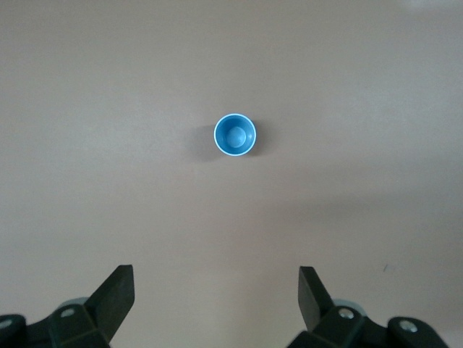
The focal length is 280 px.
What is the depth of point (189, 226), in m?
0.645
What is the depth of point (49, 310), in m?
0.664
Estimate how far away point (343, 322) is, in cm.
10.1
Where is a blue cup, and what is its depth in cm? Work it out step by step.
Location: (235, 133)
Opposite edges: (214, 134), (255, 134)
Size in the image = 255 − 214 = 41 px
Physical size ≈ 8.4 cm
Depth = focal length × physical size / size in the image = 280 × 8.4 / 41 = 57.4 cm
